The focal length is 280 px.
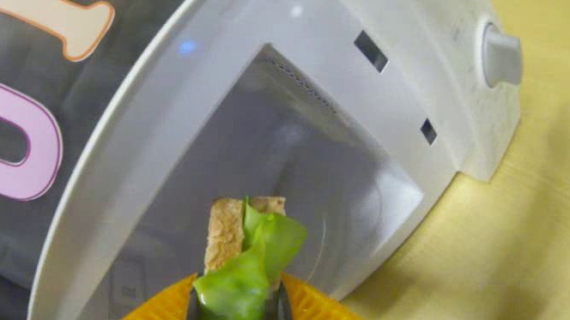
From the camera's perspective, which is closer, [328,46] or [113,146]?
[113,146]

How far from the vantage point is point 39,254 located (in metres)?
0.429

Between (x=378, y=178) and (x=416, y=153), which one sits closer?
(x=416, y=153)

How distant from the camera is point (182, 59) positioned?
0.252 feet

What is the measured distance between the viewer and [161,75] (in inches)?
2.97

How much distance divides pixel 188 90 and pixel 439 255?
24.1 centimetres

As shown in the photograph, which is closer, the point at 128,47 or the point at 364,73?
the point at 364,73

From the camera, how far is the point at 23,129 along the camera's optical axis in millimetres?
324

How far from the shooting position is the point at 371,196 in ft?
0.784

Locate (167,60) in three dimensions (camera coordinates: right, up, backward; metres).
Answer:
(-0.035, 0.035, -0.075)

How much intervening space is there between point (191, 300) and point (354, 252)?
0.164m

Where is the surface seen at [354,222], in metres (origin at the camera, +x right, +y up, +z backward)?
(0.064, -0.062, -0.238)

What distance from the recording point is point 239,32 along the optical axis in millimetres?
82

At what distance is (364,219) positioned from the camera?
0.234 metres

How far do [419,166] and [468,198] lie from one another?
0.285ft

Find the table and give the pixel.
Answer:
[524, 249]

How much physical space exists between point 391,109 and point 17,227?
0.712 meters

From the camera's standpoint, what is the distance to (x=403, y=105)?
0.144 meters
